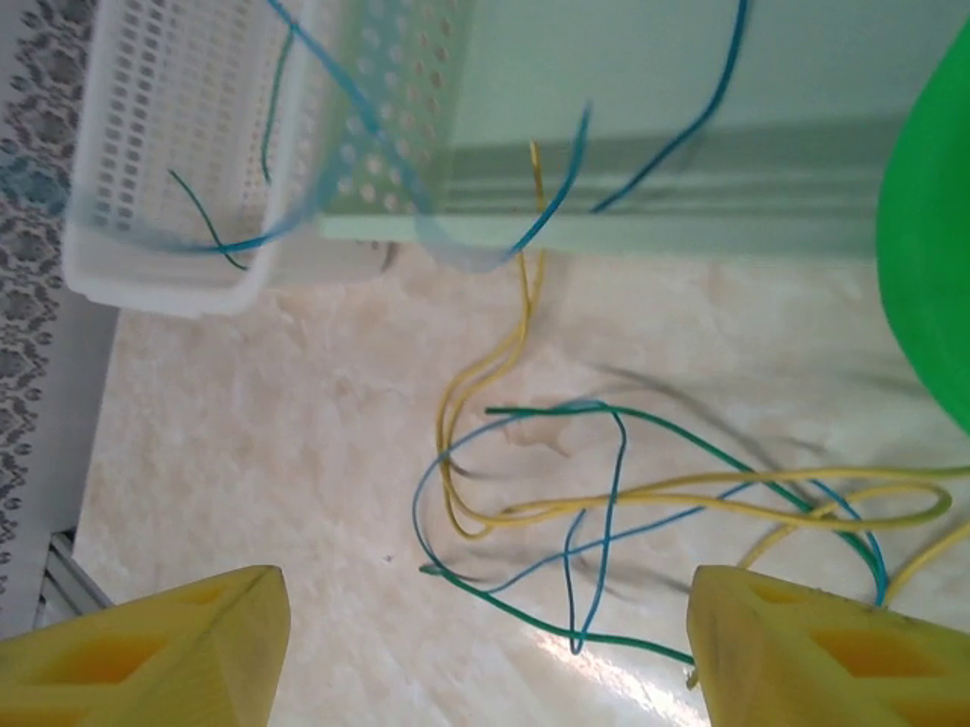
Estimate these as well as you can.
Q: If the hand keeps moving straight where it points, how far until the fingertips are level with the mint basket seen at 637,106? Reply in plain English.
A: Roughly 232 millimeters.
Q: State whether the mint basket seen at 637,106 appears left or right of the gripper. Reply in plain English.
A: right
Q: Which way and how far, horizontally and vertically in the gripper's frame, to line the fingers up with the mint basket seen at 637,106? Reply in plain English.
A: It's 71 millimeters to the right and 63 millimeters up in the gripper's frame.
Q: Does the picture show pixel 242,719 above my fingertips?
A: No.
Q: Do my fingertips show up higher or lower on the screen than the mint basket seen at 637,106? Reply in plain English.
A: The fingertips are lower in the camera image.
